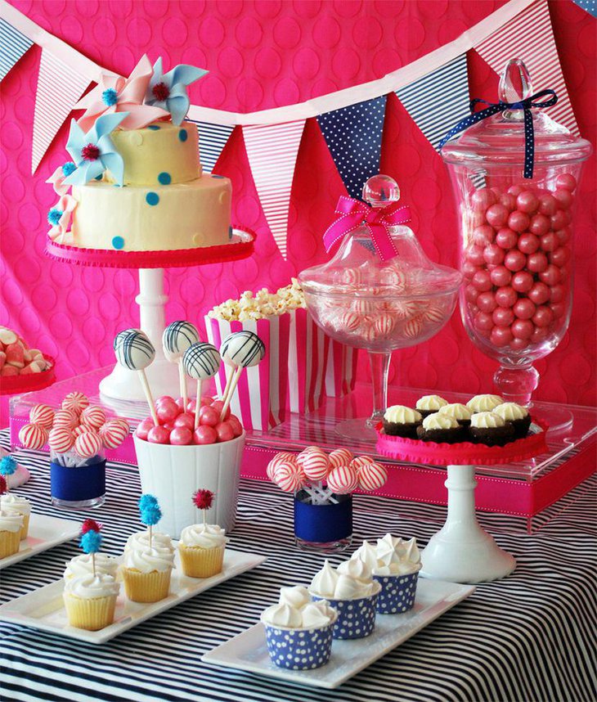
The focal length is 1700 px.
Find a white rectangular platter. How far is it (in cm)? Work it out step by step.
Location: (343, 651)
Edge pixels: (204, 661), (473, 590)
Size in the image = sqrt((473 - 204)**2 + (661 - 590)**2) = 278 px
Real size ~ 23.2 cm
Distance = focal length * real size / size in the image = 1700 * 23.2 / 278 = 141.9 cm
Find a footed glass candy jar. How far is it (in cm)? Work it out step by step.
Location: (517, 232)
Edge pixels: (517, 59), (520, 402)
Size in the image = sqrt((520 - 517)**2 + (402 - 59)**2) = 343 px
Real size ~ 36.1 cm
Distance = focal length * real size / size in the image = 1700 * 36.1 / 343 = 178.9 cm
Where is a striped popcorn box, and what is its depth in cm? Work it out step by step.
Location: (261, 376)
Edge pixels: (251, 320), (265, 430)
Size in the image = sqrt((265 - 251)**2 + (430 - 320)**2) = 111 px
Real size ~ 12.2 cm
Distance = focal length * real size / size in the image = 1700 * 12.2 / 111 = 186.8 cm
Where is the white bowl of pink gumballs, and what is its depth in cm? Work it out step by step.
Location: (190, 461)
Edge pixels: (181, 398), (195, 522)
Size in the image = sqrt((195 - 181)**2 + (522 - 398)**2) = 125 px
Real size ~ 12.2 cm
Distance = focal length * real size / size in the image = 1700 * 12.2 / 125 = 165.9 cm
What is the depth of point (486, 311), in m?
1.804
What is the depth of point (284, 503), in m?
1.759
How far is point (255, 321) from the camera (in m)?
1.840
